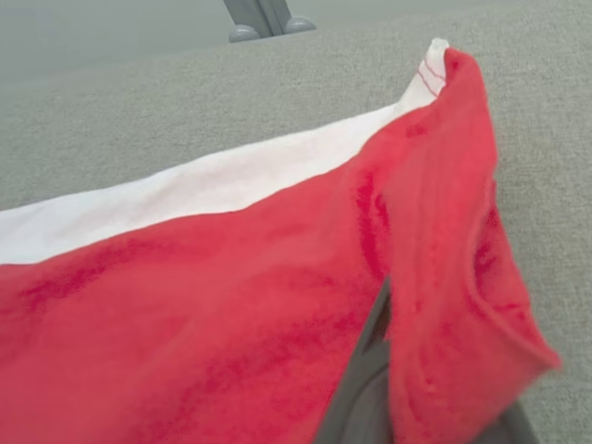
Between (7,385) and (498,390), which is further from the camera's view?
(7,385)

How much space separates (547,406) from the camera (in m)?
0.118

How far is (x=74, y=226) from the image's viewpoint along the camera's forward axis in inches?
7.97

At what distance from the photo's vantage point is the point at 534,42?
226 mm

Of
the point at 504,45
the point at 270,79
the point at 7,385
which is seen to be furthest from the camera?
the point at 270,79

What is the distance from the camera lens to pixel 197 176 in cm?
19.9

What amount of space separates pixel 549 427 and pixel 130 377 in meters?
0.123

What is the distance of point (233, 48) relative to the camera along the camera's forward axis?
0.321 m

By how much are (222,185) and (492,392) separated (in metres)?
0.148

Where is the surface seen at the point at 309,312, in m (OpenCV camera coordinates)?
(0.004, 0.026, 0.134)

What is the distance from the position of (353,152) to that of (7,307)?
0.135 m

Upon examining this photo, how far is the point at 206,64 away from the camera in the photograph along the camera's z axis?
0.315 meters

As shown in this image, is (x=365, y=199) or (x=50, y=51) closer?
(x=365, y=199)

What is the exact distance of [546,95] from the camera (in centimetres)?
19.7

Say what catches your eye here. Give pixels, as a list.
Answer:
- red cloth [408, 303]

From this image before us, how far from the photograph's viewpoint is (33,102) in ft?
1.145

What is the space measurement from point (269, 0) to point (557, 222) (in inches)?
21.12

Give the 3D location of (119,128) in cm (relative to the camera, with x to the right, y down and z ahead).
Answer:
(-9.4, -5.1, 28.4)
